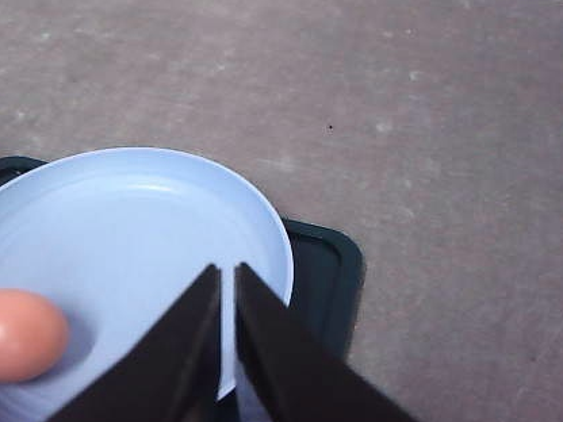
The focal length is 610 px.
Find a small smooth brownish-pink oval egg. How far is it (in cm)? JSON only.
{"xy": [4, 336], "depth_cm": 28.3}
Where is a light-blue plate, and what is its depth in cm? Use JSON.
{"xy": [107, 231], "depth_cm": 38.3}
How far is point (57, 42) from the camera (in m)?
0.594
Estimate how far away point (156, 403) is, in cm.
7.3
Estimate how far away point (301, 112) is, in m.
0.499
